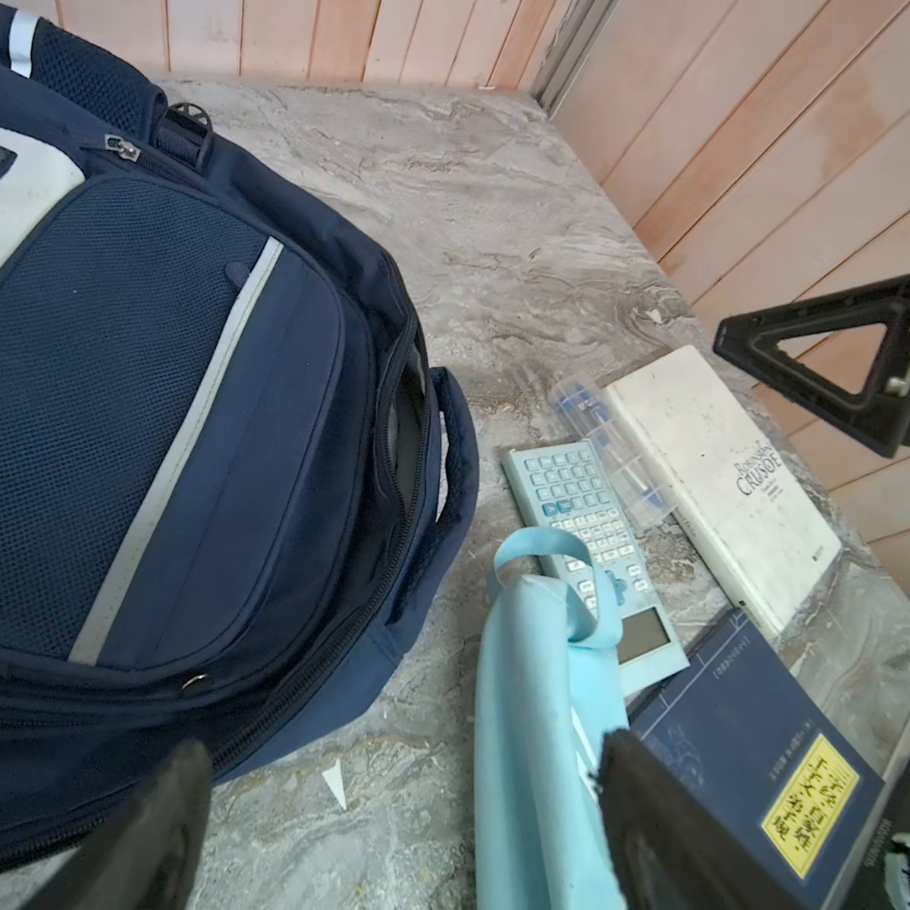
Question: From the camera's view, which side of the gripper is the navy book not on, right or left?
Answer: Left

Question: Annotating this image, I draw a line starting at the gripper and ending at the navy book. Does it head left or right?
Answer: Right

